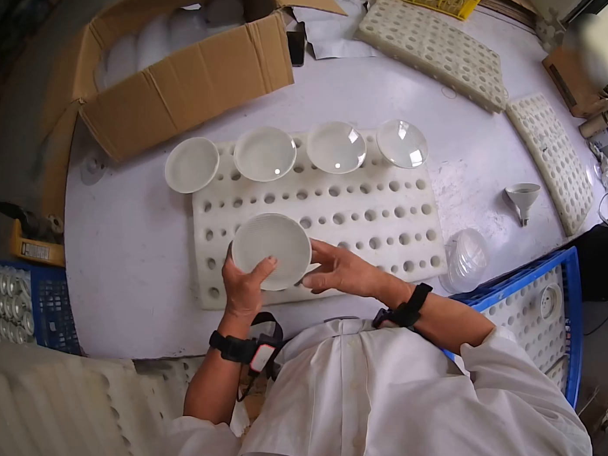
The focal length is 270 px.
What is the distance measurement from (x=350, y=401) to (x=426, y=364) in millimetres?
138

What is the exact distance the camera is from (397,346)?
302 mm

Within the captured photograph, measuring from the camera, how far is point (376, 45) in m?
0.676

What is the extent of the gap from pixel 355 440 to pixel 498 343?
0.220 metres

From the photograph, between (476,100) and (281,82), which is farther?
(476,100)

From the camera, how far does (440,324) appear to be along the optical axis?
13.08 inches

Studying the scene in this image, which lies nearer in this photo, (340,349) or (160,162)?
(340,349)

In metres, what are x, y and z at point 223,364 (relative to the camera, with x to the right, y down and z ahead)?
(-0.119, 0.194, 0.337)

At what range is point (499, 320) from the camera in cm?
53.6

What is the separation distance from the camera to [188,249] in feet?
1.878

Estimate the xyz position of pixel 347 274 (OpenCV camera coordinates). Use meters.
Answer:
(0.061, 0.066, 0.376)

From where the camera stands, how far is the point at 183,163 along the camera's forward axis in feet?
1.576

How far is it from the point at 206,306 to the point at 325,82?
25.12 inches

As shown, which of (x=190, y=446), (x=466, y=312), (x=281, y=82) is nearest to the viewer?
(x=190, y=446)

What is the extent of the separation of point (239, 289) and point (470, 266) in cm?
56.7

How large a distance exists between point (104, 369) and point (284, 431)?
389 mm

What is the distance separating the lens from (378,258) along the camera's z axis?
0.552 meters

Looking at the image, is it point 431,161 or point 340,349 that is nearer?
point 340,349

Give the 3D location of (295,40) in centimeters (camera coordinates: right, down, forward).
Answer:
(-3.6, -56.6, 66.8)

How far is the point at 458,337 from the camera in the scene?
12.31 inches

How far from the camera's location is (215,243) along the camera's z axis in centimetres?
54.2

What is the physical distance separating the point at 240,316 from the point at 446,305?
0.979 feet

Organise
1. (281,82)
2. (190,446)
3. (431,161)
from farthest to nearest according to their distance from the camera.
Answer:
(431,161)
(281,82)
(190,446)
